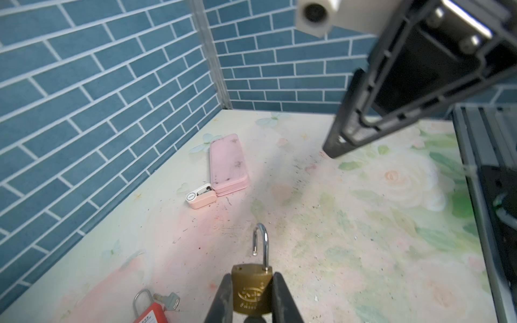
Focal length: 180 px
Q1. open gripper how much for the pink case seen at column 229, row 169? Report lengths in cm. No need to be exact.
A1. 9 centimeters.

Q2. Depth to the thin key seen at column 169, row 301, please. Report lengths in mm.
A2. 300 millimeters.

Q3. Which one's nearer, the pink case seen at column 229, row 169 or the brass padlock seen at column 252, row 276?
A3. The brass padlock.

